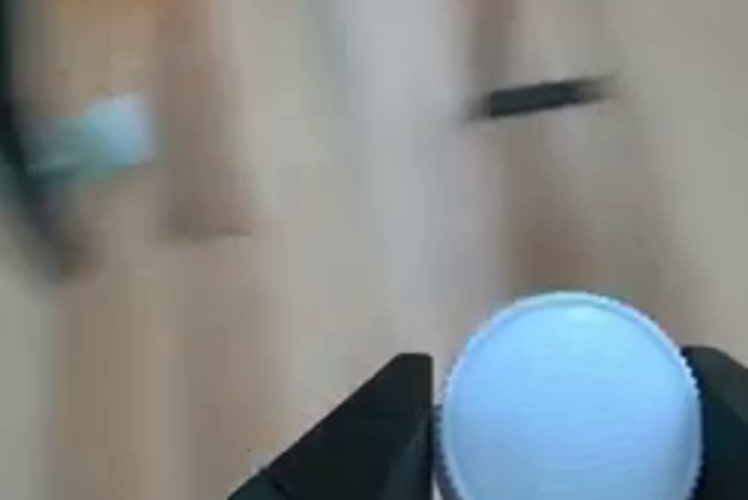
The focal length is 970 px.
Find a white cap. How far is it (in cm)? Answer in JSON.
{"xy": [572, 414], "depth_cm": 8.9}
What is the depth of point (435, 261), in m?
0.373
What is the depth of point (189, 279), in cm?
36.3
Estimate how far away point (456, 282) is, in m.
0.370
